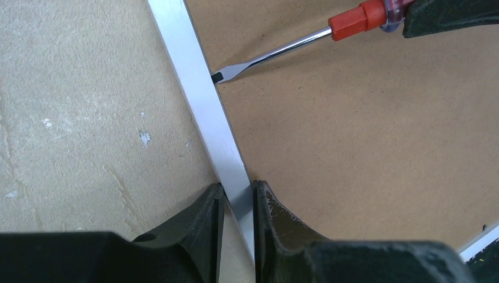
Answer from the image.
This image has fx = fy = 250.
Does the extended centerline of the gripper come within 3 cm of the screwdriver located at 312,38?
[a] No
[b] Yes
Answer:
a
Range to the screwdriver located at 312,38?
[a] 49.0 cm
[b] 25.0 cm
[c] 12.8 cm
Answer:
c
